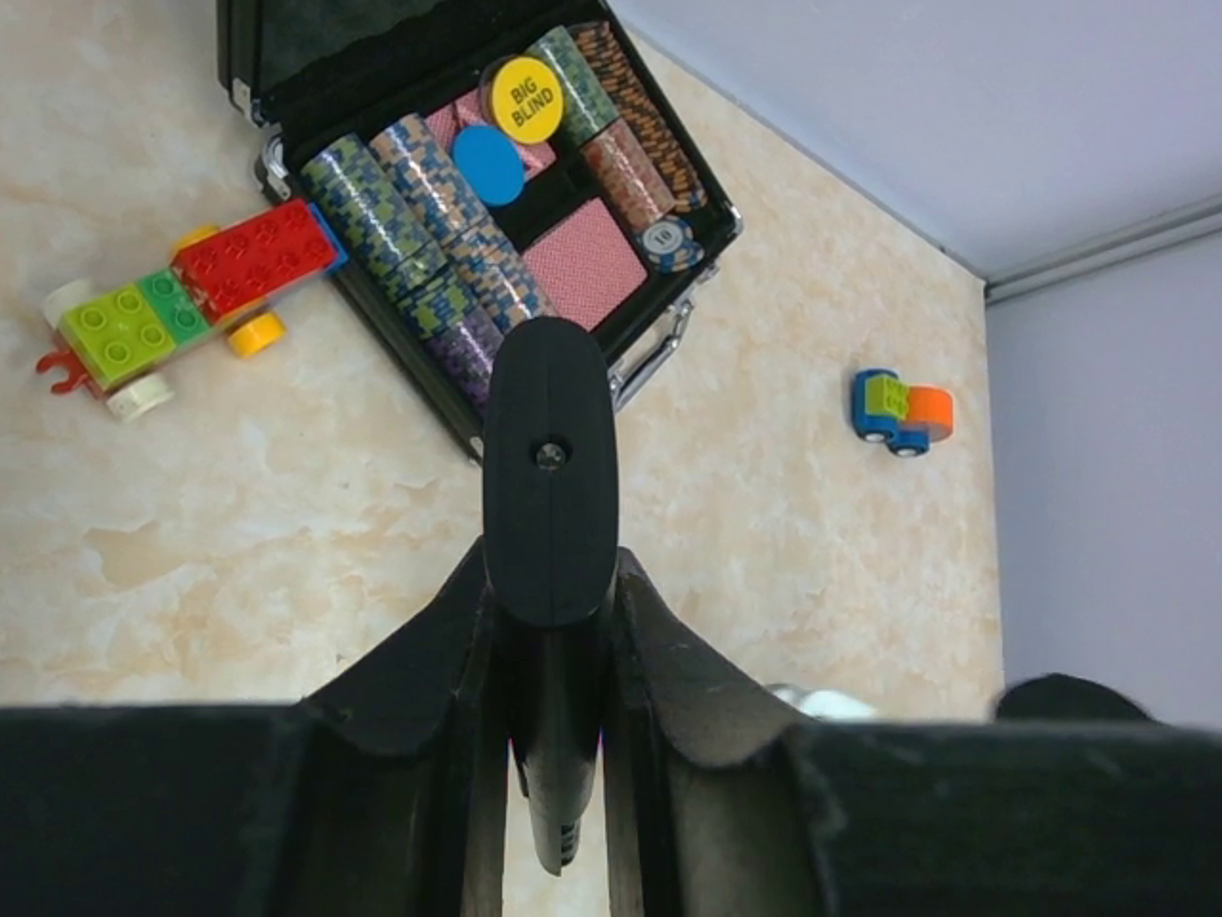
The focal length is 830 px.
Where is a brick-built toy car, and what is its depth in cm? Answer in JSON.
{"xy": [126, 329], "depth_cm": 34.1}
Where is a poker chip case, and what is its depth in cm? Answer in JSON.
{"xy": [346, 71], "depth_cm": 43.1}
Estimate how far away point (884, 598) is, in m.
0.701
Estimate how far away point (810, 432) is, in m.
0.682
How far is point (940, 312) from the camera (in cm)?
85.0
